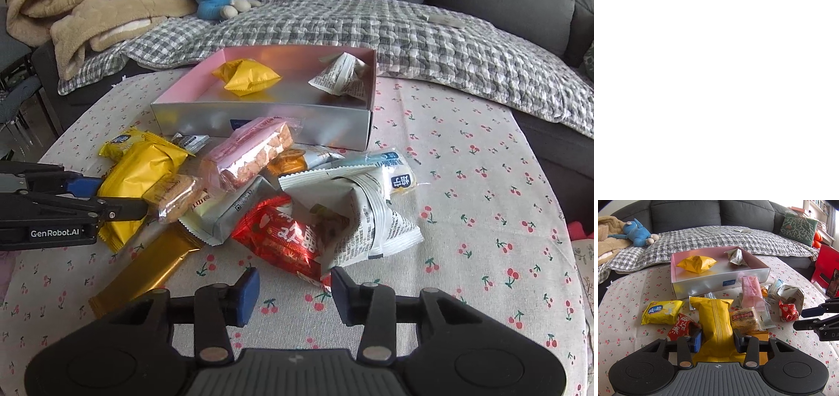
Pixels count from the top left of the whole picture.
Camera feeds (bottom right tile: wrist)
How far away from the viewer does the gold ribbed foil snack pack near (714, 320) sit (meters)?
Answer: 0.134 m
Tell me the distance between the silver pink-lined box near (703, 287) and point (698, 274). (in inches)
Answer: 3.7 in
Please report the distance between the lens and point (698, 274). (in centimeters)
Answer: 31.3 cm
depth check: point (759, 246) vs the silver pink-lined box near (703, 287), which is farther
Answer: point (759, 246)
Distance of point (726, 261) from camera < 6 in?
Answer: no
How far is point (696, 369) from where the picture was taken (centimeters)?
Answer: 5.6 cm
